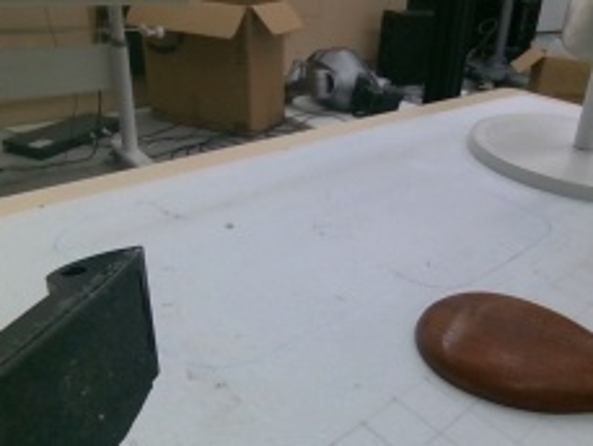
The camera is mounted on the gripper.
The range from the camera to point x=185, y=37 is 91.1 in.
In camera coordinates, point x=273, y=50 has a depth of 92.3 in.
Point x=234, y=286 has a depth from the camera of 12.0 in.
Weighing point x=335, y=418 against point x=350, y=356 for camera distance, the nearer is point x=335, y=418.
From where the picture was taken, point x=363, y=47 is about 133.4 in away.
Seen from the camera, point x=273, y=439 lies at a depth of 8.4 in.
